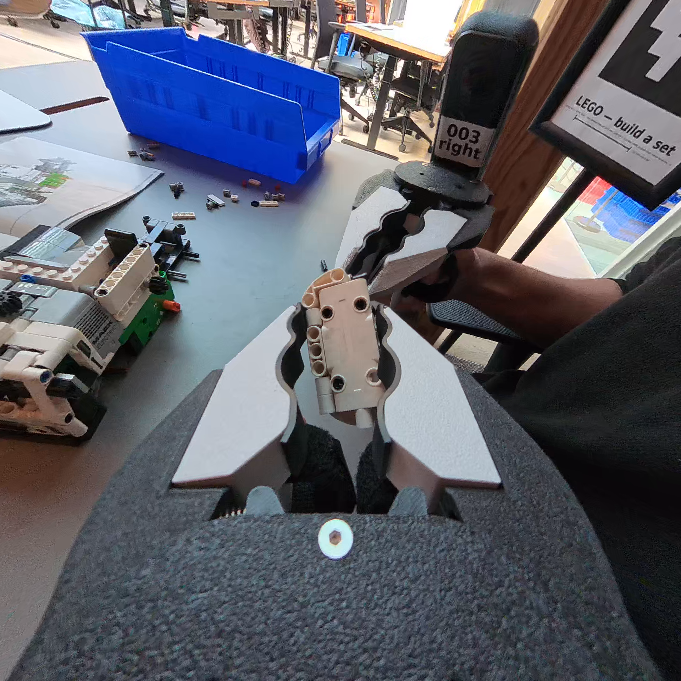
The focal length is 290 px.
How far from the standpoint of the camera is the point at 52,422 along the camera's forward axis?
153mm

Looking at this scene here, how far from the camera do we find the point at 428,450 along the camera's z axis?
69 millimetres

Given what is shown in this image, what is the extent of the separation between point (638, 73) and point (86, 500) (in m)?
0.750

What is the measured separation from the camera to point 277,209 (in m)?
0.384

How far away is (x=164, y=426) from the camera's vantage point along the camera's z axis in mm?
75

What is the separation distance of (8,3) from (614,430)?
0.703 metres

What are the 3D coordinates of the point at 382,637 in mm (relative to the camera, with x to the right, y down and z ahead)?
(6, 41, 40)

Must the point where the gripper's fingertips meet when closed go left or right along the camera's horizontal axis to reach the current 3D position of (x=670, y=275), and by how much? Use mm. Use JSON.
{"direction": "right", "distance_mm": 245}

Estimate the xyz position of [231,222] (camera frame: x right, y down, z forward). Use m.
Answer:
(-0.132, -0.141, 0.343)

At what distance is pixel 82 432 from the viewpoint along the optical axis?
0.170 metres

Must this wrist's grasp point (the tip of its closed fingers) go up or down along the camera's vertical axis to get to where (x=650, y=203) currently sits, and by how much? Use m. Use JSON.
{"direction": "up", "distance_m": 0.187}

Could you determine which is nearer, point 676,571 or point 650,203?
point 676,571

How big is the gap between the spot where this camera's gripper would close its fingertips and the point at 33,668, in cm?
13.5

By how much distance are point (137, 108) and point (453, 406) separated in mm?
561

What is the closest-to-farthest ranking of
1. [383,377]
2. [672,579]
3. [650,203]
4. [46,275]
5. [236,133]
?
[383,377]
[672,579]
[46,275]
[236,133]
[650,203]

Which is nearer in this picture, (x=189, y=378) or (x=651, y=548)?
(x=651, y=548)

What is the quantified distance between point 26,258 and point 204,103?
32.6 cm

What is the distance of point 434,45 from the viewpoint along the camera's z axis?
238.4cm

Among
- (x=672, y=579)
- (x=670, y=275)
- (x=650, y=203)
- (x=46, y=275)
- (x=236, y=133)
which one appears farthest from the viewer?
(x=650, y=203)

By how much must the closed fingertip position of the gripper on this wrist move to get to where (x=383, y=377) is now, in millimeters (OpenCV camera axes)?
(16, 28, -44)

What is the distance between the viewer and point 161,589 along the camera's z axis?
1.73 inches

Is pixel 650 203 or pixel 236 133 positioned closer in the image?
pixel 236 133

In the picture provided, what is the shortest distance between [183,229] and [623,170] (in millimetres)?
621

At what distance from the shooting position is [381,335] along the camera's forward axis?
0.410 ft

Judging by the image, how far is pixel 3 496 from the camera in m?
0.153

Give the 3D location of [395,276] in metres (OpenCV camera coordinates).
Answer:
(0.030, -0.035, 0.157)

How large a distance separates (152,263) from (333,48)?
3.244 meters
